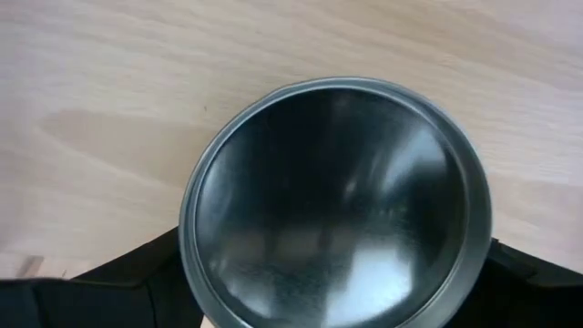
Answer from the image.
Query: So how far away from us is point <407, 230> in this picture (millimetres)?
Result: 72 millimetres
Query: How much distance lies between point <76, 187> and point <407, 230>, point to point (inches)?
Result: 6.6 inches
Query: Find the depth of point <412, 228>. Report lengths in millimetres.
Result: 72 millimetres
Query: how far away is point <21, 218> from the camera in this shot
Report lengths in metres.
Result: 0.156 metres
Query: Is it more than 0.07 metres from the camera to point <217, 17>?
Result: Yes
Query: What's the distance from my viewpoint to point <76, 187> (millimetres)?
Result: 157 millimetres
